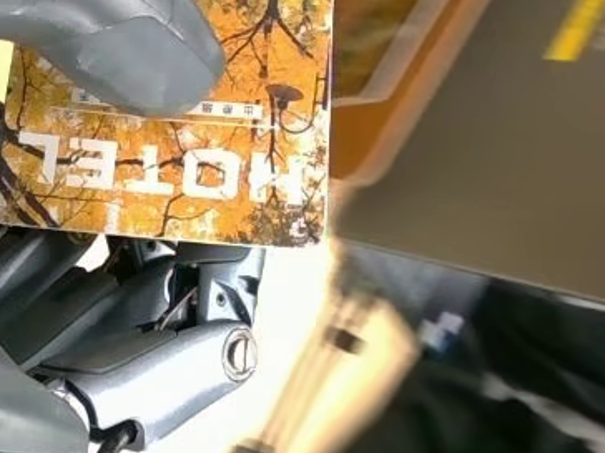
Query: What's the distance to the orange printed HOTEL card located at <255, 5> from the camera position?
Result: About 5.1 inches.
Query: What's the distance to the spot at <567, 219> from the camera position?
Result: About 14.9 inches.
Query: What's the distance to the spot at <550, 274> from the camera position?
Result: About 14.4 inches.
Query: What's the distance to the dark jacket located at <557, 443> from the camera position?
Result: About 25.1 inches.
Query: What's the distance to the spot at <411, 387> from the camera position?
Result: About 25.9 inches.
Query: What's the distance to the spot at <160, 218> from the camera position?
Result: About 4.9 inches.
